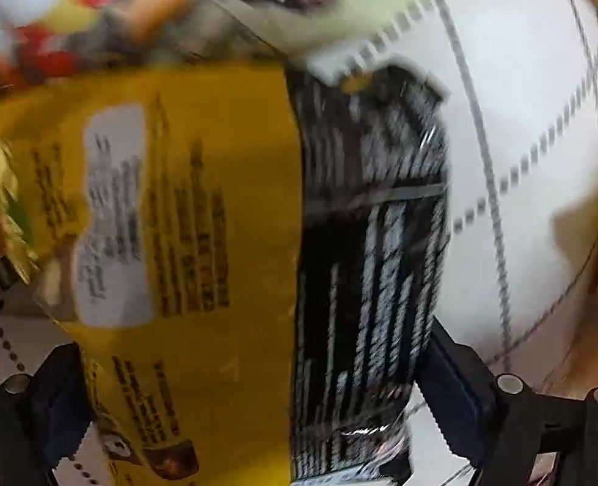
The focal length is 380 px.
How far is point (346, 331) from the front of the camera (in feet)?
0.24

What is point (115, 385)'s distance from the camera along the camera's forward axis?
63mm

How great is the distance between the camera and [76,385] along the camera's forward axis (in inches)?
2.88

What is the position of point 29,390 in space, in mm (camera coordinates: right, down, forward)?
(-58, 35, 62)

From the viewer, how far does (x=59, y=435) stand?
62 millimetres

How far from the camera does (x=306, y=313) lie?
0.07 m

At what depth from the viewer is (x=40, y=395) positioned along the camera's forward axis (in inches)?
2.46

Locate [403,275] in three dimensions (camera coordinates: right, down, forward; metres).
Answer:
(0.021, 0.007, 0.073)

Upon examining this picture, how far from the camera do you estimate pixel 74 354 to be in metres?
0.08

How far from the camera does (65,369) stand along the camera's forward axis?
0.07 metres

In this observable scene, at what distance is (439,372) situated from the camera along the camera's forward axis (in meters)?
0.09

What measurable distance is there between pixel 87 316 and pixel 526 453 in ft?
0.28

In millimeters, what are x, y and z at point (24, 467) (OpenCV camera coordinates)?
(-46, 42, 44)
